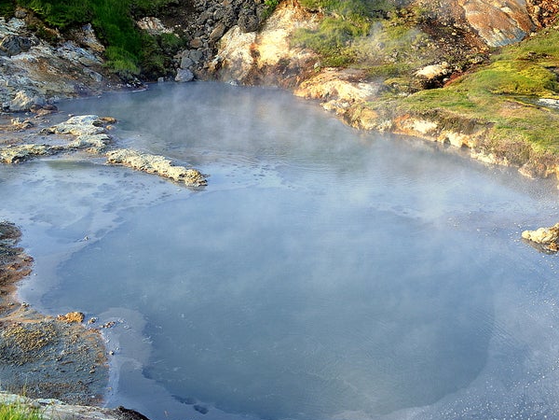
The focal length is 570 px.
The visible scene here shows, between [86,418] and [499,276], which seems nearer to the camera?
[86,418]

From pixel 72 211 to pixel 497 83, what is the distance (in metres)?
15.4

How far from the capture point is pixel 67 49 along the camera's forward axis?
24.8 m

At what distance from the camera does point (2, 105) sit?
20.2 m

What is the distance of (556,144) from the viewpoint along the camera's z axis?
50.1 ft

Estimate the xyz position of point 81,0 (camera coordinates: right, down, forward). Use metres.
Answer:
(-9.19, -9.78, 27.26)

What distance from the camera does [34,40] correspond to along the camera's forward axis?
23.9 metres

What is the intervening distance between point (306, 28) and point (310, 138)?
967 cm

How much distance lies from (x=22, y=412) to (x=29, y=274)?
6.36 m

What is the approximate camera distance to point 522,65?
21.8 meters

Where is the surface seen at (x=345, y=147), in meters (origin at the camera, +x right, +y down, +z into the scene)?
(2.06, -1.97, 17.69)

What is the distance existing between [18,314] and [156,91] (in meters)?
17.0

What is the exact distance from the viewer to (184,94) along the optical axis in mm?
24275

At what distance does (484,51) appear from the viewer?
24085mm

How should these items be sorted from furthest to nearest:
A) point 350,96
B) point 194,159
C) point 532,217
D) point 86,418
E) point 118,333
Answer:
point 350,96
point 194,159
point 532,217
point 118,333
point 86,418

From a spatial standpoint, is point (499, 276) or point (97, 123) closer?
point (499, 276)

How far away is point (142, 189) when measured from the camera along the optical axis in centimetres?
1440

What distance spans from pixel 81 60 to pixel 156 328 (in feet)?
62.2

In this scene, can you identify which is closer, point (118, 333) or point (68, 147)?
point (118, 333)

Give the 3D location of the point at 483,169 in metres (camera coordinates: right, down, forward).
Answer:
(5.76, -1.15, 15.70)

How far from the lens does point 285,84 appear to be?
25305 millimetres

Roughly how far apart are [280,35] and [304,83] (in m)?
3.30

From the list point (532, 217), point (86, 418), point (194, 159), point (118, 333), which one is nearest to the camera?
point (86, 418)
